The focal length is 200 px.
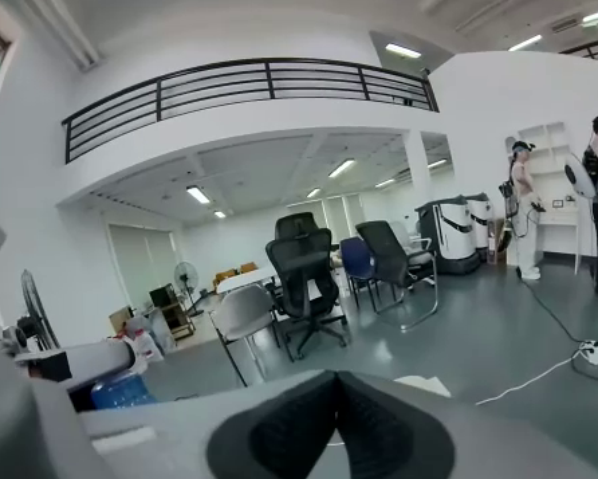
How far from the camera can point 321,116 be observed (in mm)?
2674

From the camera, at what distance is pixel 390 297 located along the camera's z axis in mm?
2295

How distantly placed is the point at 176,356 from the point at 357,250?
2889 mm

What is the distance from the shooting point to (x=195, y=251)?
551.1cm

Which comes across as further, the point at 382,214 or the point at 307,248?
the point at 382,214

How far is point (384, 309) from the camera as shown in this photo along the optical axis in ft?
6.525

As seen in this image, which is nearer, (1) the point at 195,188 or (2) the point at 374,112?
(2) the point at 374,112

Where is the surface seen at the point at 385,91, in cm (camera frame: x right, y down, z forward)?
(145.4, -279.3, 317.7)

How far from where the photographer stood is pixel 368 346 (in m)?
1.453

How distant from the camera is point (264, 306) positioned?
1.486 m

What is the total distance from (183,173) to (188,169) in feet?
0.555

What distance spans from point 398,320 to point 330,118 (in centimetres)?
275.3

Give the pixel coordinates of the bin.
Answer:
(425, 387)

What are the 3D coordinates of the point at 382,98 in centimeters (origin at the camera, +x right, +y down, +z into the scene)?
(138.8, -261.1, 316.4)

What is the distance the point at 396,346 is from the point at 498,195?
3013mm

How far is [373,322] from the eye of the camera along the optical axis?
71.49 inches

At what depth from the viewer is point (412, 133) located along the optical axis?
10.025 feet

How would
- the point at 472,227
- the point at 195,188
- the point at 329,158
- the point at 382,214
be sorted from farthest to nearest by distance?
the point at 382,214 → the point at 329,158 → the point at 195,188 → the point at 472,227
